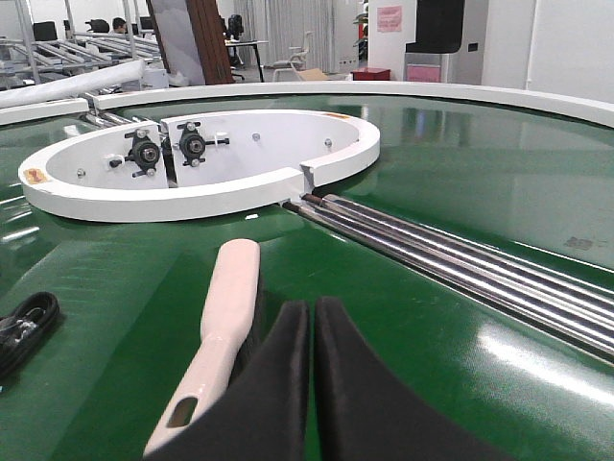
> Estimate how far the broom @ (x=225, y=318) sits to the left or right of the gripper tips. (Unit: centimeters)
Left 5.6 centimeters.
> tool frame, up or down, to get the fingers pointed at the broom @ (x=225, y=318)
Down.
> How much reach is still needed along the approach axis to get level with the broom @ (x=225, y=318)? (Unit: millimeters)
184 millimeters.
